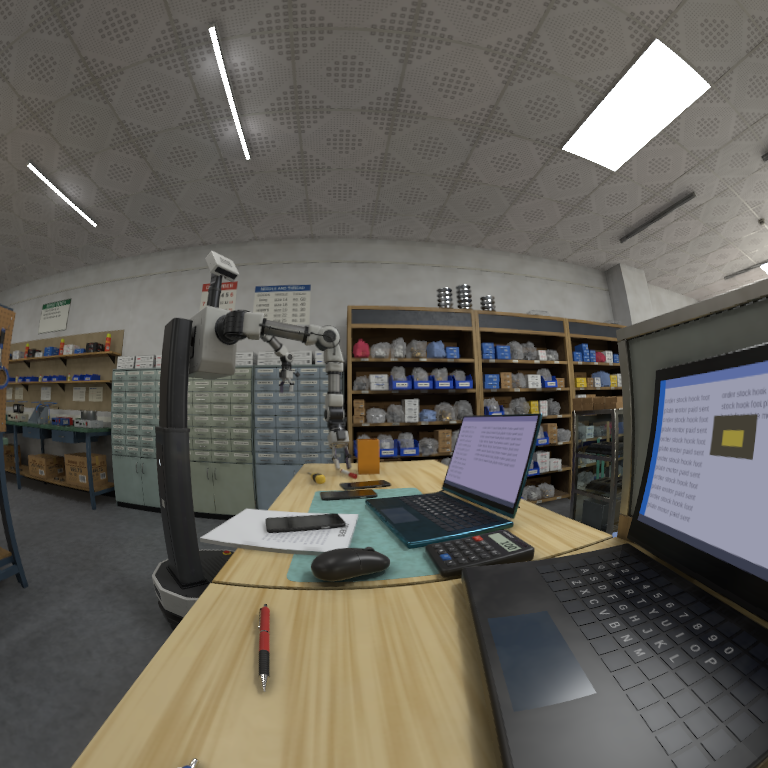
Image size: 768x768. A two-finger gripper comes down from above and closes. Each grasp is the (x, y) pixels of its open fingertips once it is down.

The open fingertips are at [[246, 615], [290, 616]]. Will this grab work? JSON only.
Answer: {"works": false, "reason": "off_balance"}

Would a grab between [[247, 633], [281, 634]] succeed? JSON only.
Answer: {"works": true}

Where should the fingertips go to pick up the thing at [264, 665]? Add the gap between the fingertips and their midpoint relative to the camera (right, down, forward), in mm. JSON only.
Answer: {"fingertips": [[249, 644], [281, 643]], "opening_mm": 32, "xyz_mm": [-111, 244, 225]}

